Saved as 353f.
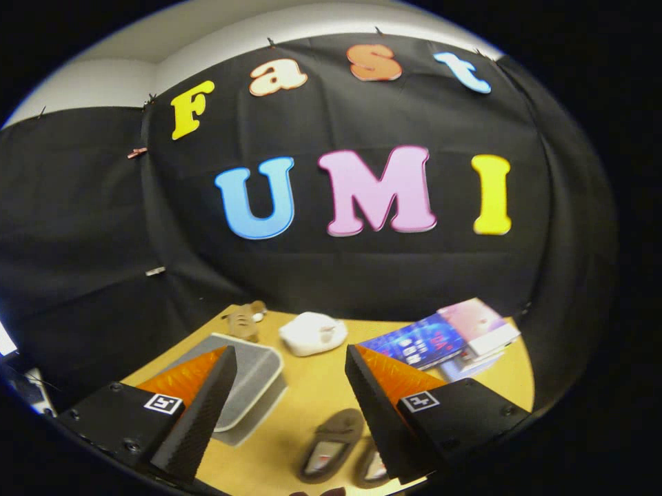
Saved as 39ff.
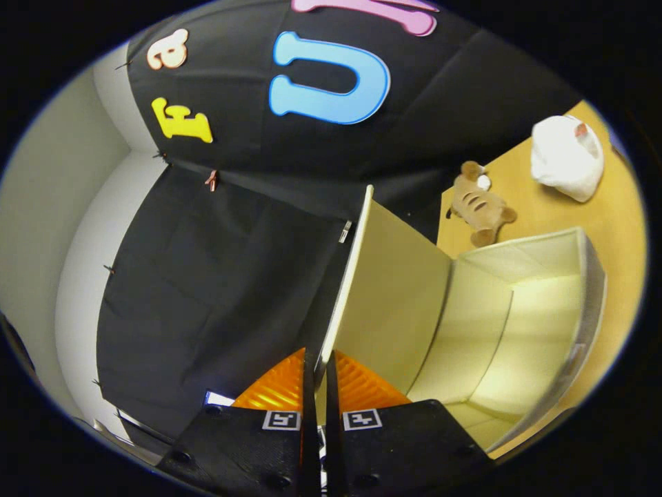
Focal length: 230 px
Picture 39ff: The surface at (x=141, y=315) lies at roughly 0.806 meters from the camera.
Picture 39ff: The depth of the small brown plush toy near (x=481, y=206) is 0.408 meters.
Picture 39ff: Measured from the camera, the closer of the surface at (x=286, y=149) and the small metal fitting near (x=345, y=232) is the surface at (x=286, y=149).
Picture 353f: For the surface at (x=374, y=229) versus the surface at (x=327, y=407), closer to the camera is the surface at (x=327, y=407).
